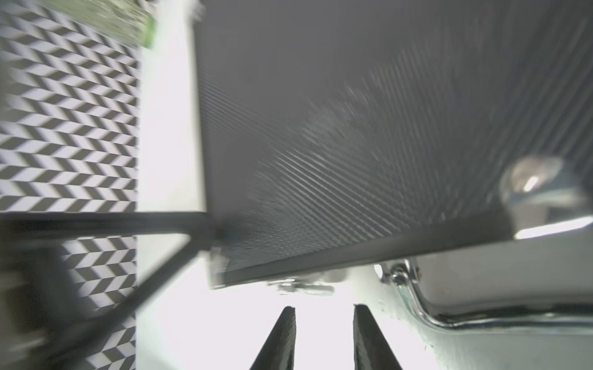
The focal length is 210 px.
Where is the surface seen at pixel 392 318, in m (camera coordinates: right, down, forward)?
(0.053, 0.069, 0.115)

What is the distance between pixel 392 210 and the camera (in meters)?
0.070

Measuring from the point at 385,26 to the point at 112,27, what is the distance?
587mm

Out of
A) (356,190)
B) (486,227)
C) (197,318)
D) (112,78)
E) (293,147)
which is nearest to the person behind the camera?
(486,227)

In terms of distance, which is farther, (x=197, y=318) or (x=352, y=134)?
(x=197, y=318)

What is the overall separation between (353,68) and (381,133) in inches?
1.13

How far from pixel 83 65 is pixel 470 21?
0.683 metres

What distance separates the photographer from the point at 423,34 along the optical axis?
70mm

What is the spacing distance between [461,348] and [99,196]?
0.608 metres

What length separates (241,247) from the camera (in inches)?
4.31

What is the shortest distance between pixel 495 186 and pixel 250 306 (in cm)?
19.8

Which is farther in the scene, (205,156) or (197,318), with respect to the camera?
(197,318)

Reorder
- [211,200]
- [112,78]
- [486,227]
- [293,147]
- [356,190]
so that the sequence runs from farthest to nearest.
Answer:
[112,78] > [211,200] > [293,147] > [356,190] > [486,227]

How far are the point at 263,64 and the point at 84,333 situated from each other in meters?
0.135

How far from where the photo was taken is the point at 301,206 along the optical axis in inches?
3.59

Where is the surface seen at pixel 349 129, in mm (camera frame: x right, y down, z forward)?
(21, -20, 82)

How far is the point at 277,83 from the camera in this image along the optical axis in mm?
110

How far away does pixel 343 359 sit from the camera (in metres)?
0.134

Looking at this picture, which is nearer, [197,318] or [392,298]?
[392,298]

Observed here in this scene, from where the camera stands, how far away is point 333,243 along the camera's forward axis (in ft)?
0.264

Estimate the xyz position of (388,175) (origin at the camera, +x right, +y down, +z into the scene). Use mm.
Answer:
(31, -3, 72)

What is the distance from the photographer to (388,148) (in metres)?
0.073

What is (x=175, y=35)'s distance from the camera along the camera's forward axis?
0.386 m
